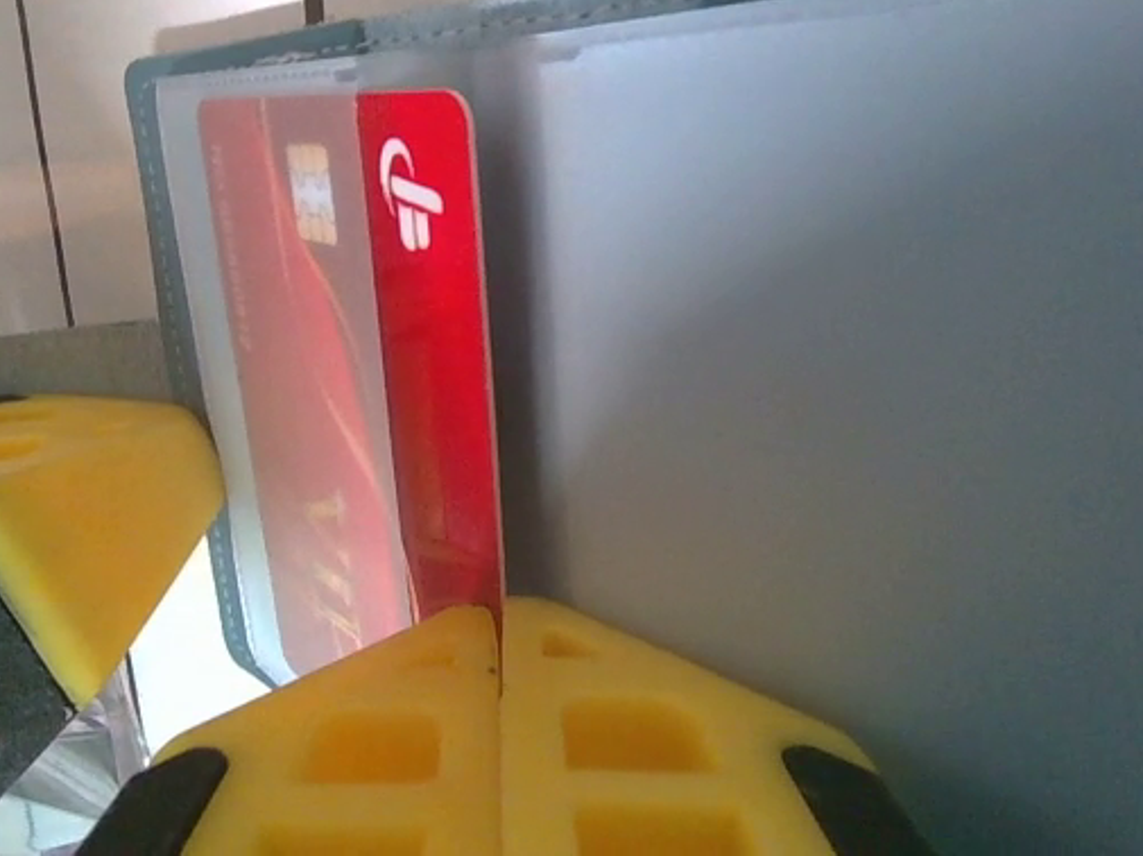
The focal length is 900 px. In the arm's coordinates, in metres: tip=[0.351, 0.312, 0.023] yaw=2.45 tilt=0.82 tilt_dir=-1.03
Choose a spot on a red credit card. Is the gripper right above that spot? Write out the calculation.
Red credit card: at (342, 198)
Going straight down, the gripper lands at: (526, 637)
Offset right in the image ~ -0.019 m
Offset up in the image ~ 0.047 m
Image right, in the arm's axes = (cos(yaw), sin(yaw)) = (cos(2.45), sin(2.45)) = (-0.770, 0.638)
Image up, in the arm's axes = (-sin(yaw), cos(yaw)) = (-0.638, -0.770)
Move = offset right * image right + offset up * image up = -0.019 * (-0.770, 0.638) + 0.047 * (-0.638, -0.770) = (-0.015, -0.048) m
New position = tip + move = (0.351, 0.312) + (-0.015, -0.048) = (0.336, 0.264) m
Distance to move = sqrt((-0.015)**2 + (-0.048)**2) = 0.050 m
Lined up (within 0.02 m)? 0.050 >= 0.02, so no
